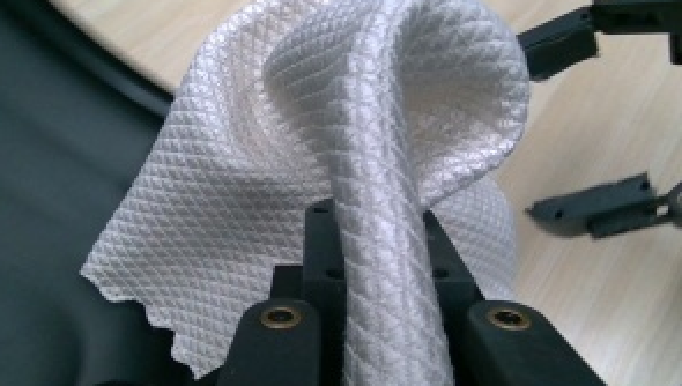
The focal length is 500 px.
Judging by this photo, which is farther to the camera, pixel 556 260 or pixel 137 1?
pixel 137 1

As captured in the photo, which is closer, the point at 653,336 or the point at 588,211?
the point at 588,211

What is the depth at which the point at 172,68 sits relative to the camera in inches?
13.32

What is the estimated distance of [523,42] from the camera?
0.20 metres

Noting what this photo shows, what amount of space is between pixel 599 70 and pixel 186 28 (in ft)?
0.95

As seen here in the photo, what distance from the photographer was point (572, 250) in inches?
11.61

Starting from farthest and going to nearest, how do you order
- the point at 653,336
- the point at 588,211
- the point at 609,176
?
the point at 609,176
the point at 653,336
the point at 588,211

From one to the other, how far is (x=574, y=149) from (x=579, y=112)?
30 millimetres

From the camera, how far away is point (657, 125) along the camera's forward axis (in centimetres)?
33.9

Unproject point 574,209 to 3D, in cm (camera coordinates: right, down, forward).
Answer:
(7.9, 0.6, 17.2)

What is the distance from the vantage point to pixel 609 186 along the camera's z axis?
17.1 centimetres

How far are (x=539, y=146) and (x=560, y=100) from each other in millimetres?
42

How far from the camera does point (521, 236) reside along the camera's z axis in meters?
0.30

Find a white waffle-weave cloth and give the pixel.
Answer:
(375,112)

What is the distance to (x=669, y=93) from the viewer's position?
0.35m

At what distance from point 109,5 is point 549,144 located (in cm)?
32.0

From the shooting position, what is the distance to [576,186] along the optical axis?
1.034 ft

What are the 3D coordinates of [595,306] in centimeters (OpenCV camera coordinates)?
(14.1, 6.3, 28.1)
